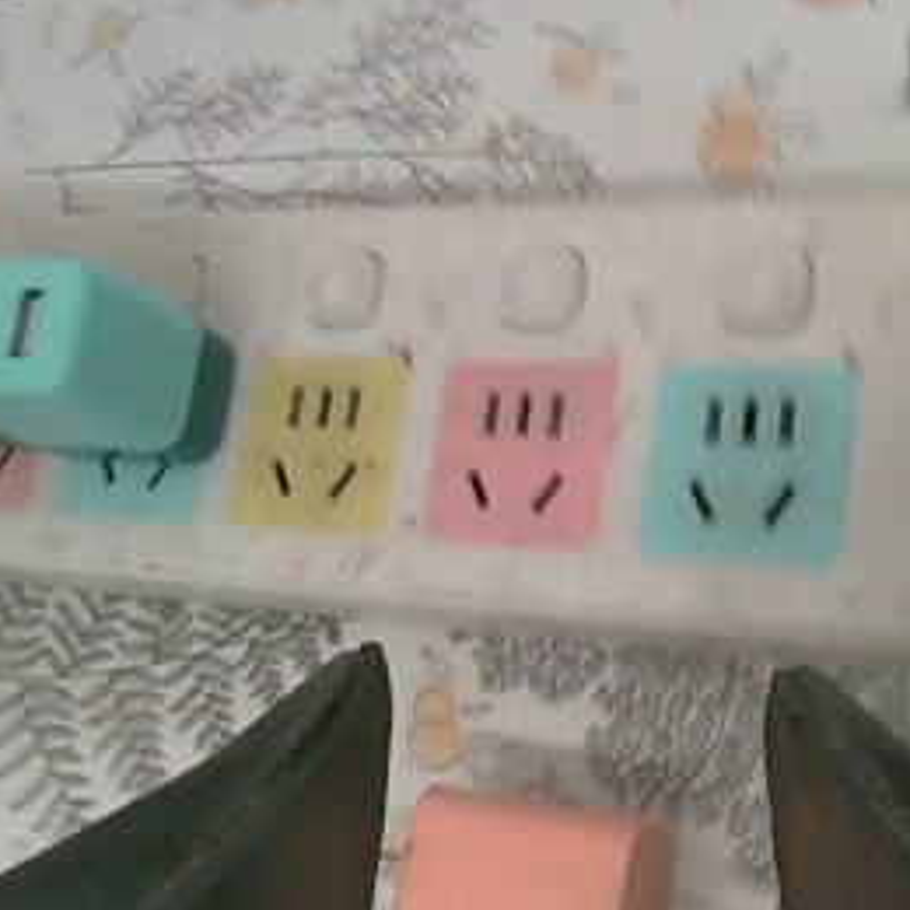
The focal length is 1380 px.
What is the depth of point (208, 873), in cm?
8.7
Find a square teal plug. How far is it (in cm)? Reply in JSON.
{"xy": [50, 351], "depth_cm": 23.1}
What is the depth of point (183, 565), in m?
0.27
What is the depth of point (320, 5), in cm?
32.6
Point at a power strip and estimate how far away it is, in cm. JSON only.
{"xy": [789, 428], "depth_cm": 23.0}
